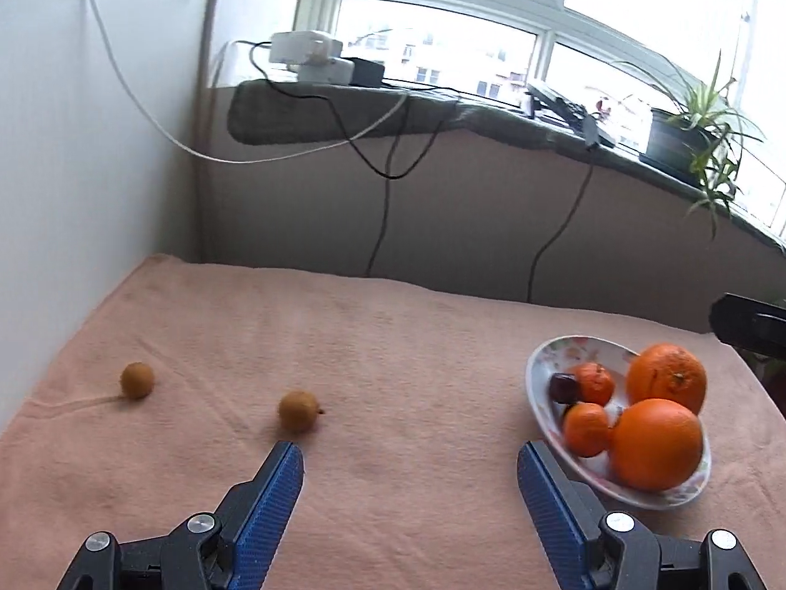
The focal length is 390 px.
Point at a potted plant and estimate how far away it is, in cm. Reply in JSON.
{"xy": [697, 143], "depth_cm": 41.8}
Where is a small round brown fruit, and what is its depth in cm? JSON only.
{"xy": [298, 409], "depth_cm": 23.0}
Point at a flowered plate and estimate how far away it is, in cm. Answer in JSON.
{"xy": [558, 355], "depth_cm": 31.1}
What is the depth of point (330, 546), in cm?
18.1
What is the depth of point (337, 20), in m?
0.851
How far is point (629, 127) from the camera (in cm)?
102.2
